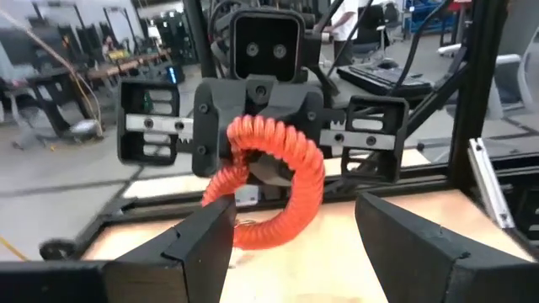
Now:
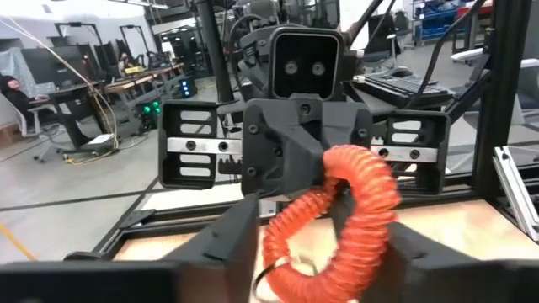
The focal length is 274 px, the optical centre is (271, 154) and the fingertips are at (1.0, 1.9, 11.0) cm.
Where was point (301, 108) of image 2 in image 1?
[257, 90]
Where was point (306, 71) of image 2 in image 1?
[267, 54]
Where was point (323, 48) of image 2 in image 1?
[284, 30]
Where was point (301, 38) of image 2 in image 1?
[262, 19]
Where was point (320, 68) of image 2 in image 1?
[282, 51]
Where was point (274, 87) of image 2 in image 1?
[236, 68]
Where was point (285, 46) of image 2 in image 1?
[246, 28]
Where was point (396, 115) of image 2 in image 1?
[355, 101]
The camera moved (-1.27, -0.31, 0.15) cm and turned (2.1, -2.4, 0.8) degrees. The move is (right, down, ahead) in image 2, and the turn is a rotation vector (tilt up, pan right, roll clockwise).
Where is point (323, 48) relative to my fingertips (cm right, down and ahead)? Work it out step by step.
Same point in image 1: (284, 30)
Lens distortion: small, but there's too little parallax to triangulate reliably
Estimated depth ≈ 18.1 cm
Right of the camera = (x - centre x) × depth / focal length = (323 - 271) × 18.1 / 274 = 3.4 cm
Down from the camera = (y - centre y) × depth / focal length = (48 - 154) × 18.1 / 274 = -7.0 cm
Offset = (right, down, depth) - fingertips = (3.4, -7.0, 18.1) - (1.0, 1.9, 11.0) = (2.4, -8.9, 7.1) cm
Between the fingers? no
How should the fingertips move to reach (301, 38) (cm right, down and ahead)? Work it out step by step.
Same point in image 1: (262, 19)
Lens distortion: small, but there's too little parallax to triangulate reliably
Estimated depth ≈ 17.8 cm
Right of the camera = (x - centre x) × depth / focal length = (301 - 271) × 17.8 / 274 = 1.9 cm
Down from the camera = (y - centre y) × depth / focal length = (38 - 154) × 17.8 / 274 = -7.5 cm
Offset = (right, down, depth) - fingertips = (1.9, -7.5, 17.8) - (1.0, 1.9, 11.0) = (0.9, -9.4, 6.8) cm
Between the fingers? no
